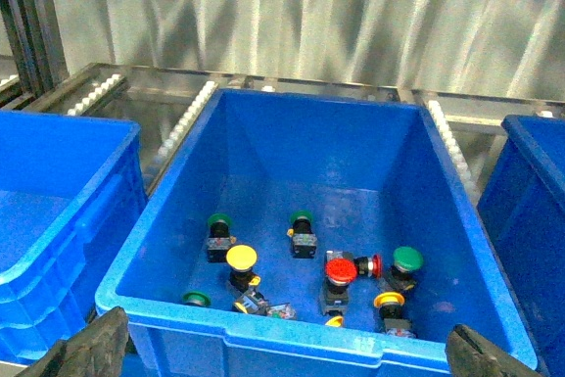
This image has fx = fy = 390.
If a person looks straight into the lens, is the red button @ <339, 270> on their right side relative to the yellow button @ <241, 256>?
no
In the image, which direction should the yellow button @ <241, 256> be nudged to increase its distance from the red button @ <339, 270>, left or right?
left
